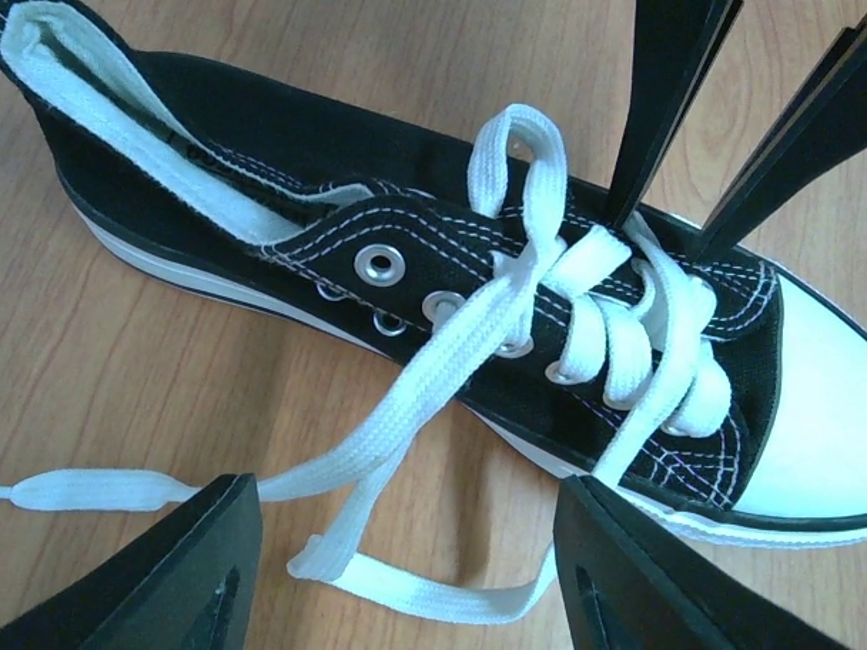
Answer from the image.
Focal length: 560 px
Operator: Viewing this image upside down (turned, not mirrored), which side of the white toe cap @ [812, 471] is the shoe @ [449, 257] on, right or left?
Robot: Right
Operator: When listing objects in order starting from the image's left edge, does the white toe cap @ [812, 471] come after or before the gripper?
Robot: After
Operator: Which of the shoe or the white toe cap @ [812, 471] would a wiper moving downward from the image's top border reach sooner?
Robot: The shoe
